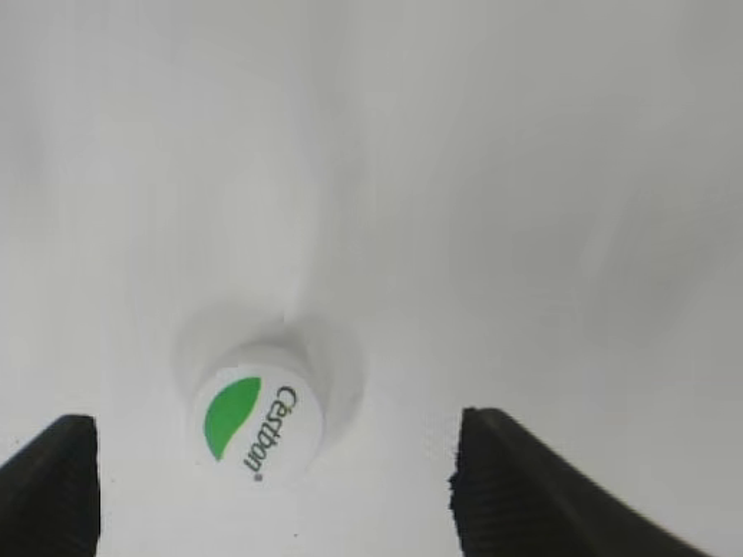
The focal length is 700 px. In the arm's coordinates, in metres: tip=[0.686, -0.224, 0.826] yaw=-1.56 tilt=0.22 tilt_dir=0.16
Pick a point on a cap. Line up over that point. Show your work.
Cap: pixel (257, 419)
Going straight down, the gripper lands at: (282, 407)
Error right in the image ~ -0.005 m
Error up in the image ~ -0.002 m
Image right, in the arm's axes = (cos(yaw), sin(yaw)) = (cos(-1.56), sin(-1.56)) = (0.011, -1.000)
Image up, in the arm's axes = (-sin(yaw), cos(yaw)) = (1.000, 0.011)
Move = error right * image right + error up * image up = -0.005 * (0.011, -1.000) + (-0.002) * (1.000, 0.011) = (-0.002, 0.005) m
Target = tip + move = (0.686, -0.224) + (-0.002, 0.005) = (0.684, -0.219) m
Distance to move = sqrt((-0.002)**2 + 0.005**2) = 0.005 m
Lined up already (within 0.02 m)? 0.005 < 0.02, so yes
